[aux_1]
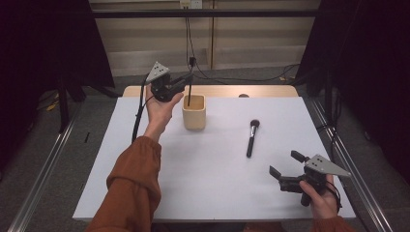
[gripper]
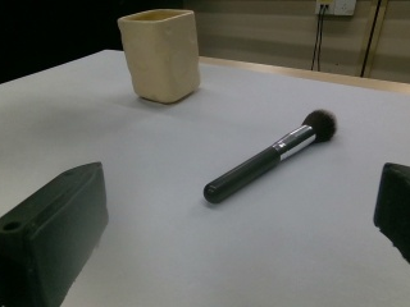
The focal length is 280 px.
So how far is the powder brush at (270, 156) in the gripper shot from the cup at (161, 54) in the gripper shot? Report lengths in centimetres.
19.3 centimeters.
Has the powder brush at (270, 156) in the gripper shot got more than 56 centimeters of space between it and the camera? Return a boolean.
False
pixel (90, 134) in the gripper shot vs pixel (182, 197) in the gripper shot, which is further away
Pixel (90, 134) in the gripper shot.
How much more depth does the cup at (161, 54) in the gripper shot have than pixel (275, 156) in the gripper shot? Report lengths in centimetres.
9.5 centimeters.
